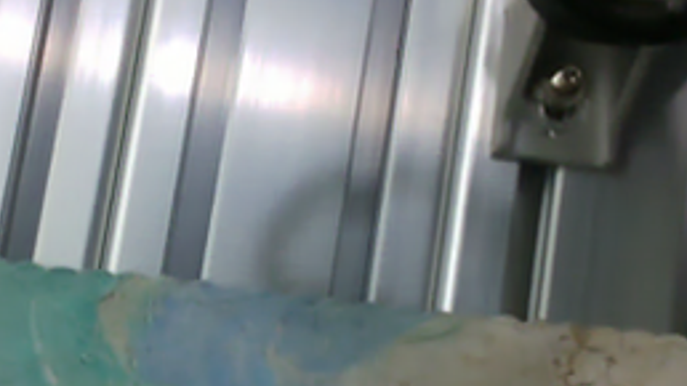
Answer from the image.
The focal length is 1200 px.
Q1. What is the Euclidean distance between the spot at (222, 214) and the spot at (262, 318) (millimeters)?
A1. About 26 millimeters, straight-line.

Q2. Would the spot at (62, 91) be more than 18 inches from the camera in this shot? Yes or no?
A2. No

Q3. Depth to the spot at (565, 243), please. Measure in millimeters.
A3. Close to 292 millimeters.

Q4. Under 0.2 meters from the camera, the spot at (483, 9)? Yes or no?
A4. No

